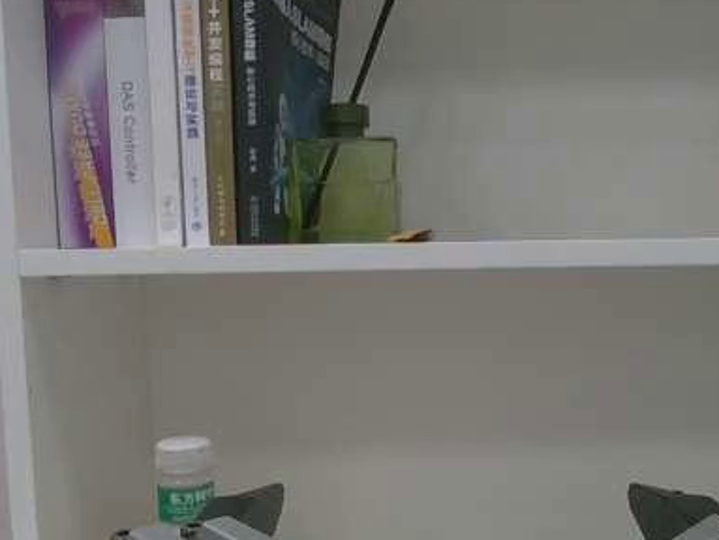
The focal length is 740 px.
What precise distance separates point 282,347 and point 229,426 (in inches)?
3.76

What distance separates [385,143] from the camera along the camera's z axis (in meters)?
0.602

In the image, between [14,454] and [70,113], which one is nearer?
[14,454]

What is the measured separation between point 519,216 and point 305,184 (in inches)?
9.02

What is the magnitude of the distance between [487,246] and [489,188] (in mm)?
246

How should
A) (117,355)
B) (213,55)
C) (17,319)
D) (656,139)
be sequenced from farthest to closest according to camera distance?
(656,139) > (117,355) > (213,55) > (17,319)

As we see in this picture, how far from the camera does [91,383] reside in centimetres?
61.3

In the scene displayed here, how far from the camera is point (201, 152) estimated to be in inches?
21.83

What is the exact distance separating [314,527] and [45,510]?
29.0cm

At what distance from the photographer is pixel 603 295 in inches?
28.34

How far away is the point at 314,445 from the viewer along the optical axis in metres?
0.738

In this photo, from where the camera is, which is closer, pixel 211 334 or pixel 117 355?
pixel 117 355

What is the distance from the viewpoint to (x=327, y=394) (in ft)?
2.417

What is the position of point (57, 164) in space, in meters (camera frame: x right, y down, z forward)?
(-0.220, -0.076, 0.568)

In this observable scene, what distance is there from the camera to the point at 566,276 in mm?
717

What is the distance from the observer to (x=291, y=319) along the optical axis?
73.7 centimetres

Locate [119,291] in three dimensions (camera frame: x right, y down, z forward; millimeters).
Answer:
(-214, 21, 683)

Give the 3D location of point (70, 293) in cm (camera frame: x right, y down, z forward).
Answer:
(-22.0, 1.9, 58.4)

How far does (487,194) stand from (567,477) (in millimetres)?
297

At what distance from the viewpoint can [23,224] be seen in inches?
20.50

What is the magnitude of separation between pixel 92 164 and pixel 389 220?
0.226m

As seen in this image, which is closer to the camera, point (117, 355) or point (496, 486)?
point (117, 355)

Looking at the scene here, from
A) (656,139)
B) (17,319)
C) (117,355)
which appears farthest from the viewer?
(656,139)
